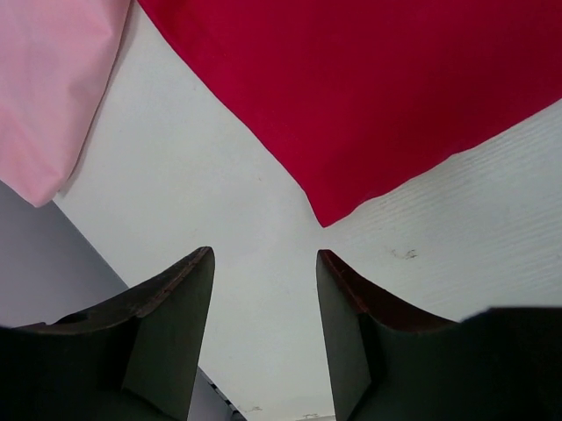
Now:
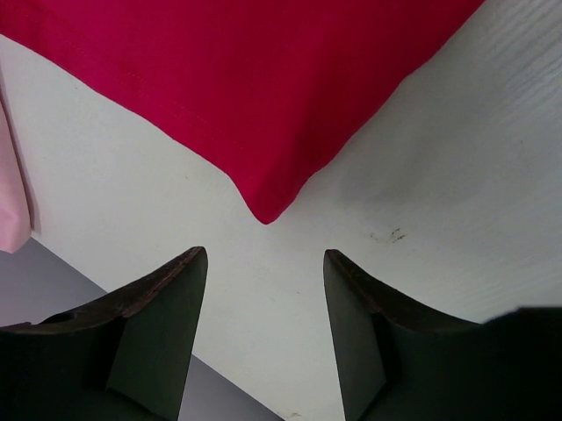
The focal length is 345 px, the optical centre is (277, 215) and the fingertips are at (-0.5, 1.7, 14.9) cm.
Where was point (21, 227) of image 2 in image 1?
[58, 185]
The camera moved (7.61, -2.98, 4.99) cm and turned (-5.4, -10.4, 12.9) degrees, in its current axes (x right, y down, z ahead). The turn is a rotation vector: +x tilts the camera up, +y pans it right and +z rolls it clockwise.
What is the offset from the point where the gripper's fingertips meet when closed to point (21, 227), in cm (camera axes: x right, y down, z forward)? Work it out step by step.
Match in image 1: (58, 185)
Lens distortion: small
Without the rotation = (58, 185) rotated by (5.4, 10.4, -12.9) degrees = (132, 195)
Parallax in x = 132 − 21 = 111 px
Pixels from centre = 132 − 277 = -145 px
Depth = (focal length × move right − pixels from centre × move ahead) ÷ parallax = (345 × 7.61 − (-145) × 4.99) ÷ 111 = (2625.45 − (-723.55)) ÷ 111 = 3349 ÷ 111 = 30.2 cm
Right of the camera ≈ -22.8 cm
Down from the camera ≈ 1.0 cm
From the fingertips = (right, down, depth) − fingertips = (-22.8, 1.0, 30.2) − (-0.5, 1.7, 14.9) = (-22.3, -0.7, 15.3) cm
Between the fingers? no
